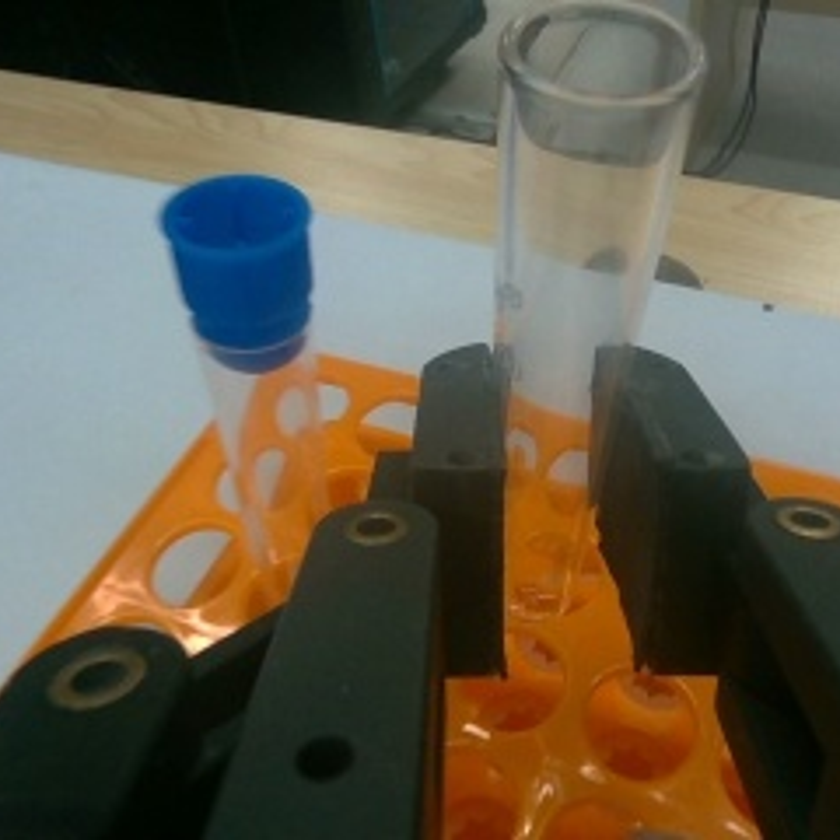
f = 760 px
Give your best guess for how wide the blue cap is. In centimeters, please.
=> 1.4 cm.
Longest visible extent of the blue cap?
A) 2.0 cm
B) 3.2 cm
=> A
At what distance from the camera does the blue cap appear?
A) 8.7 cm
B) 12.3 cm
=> A
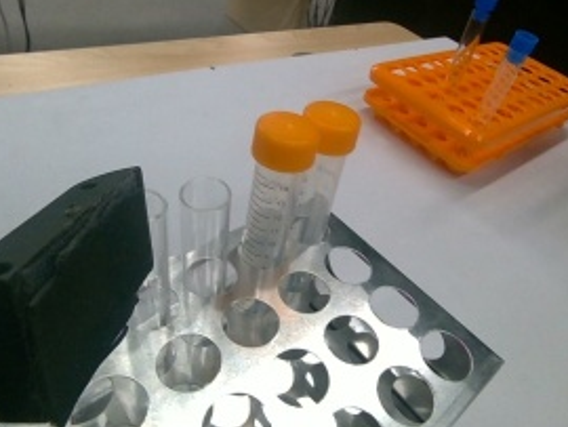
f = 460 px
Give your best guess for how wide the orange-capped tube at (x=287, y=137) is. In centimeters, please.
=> 1.8 cm.
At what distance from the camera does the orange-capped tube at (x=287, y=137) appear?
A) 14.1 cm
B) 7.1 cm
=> A
